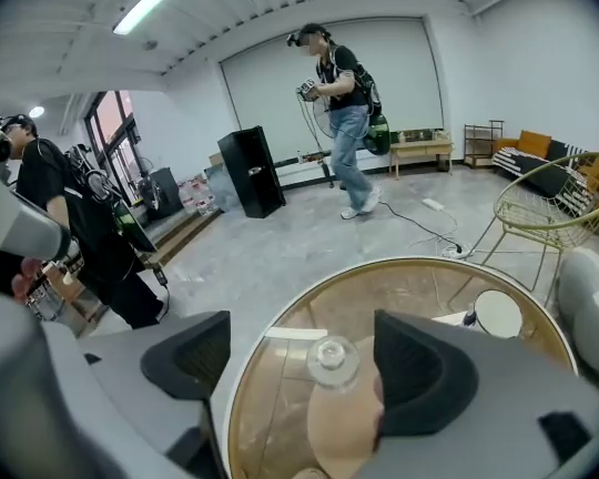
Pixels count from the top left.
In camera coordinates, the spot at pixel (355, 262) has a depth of 3.5 feet.
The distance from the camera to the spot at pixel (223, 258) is 5.0 feet.
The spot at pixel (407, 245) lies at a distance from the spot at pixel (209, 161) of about 11.4 feet.
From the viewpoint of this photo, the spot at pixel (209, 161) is 9.4 feet away.
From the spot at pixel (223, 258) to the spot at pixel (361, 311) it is 4.7 feet.
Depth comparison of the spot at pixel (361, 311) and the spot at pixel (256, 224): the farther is the spot at pixel (256, 224).
